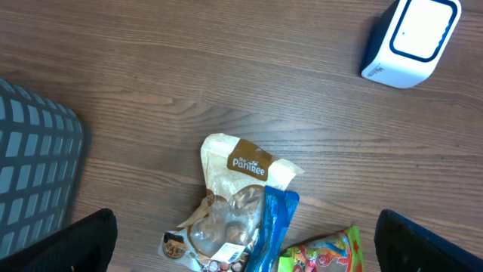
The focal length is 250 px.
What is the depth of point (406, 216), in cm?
41.0
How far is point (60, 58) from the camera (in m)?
0.415
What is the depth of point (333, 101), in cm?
42.1
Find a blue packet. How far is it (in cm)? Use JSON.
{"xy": [281, 200], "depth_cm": 37.8}
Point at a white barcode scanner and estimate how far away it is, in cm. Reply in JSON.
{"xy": [413, 29], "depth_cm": 35.4}
